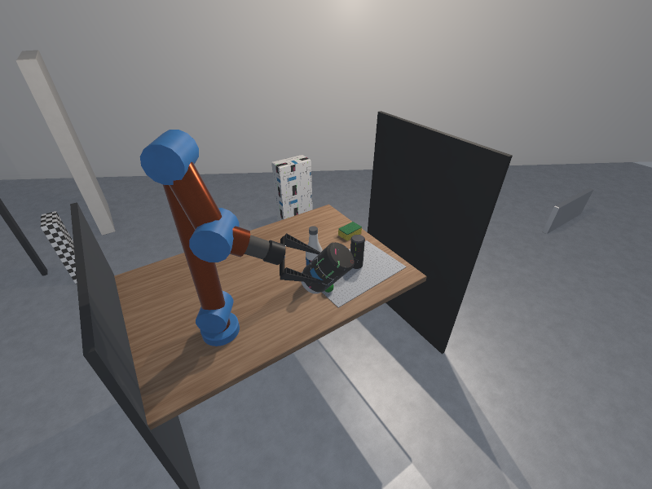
Order the sponge located at (350, 231) and the point at (213, 257) by distance to the camera: which is closest?
The point at (213, 257)
Give the depth of the jar located at (328, 267) relative to the camera.
842 mm
Compare the can located at (358, 250) with the point at (219, 215): which one is closer to the camera?
The point at (219, 215)
How far does the point at (195, 213) lie from the point of view of this shot?
714 mm
